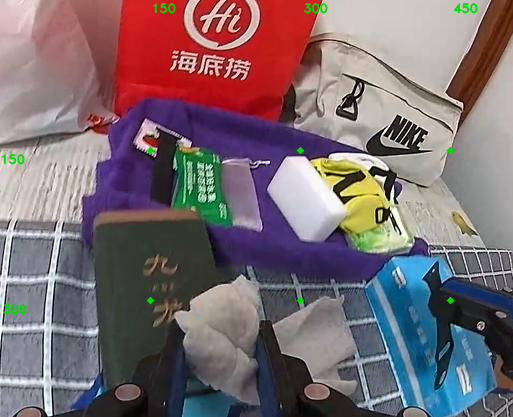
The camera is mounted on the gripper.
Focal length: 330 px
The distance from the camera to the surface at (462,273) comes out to forty centimetres.
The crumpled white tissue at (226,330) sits ten centimetres from the camera.
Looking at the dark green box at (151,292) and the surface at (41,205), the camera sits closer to the dark green box at (151,292).
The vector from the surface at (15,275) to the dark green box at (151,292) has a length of twelve centimetres.
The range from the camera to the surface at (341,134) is forty-six centimetres.
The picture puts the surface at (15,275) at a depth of twenty centimetres.
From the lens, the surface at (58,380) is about sixteen centimetres away.
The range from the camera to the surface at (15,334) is seventeen centimetres.
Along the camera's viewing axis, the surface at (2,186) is twenty-six centimetres out.
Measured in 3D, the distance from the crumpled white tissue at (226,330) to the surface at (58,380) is fifteen centimetres.
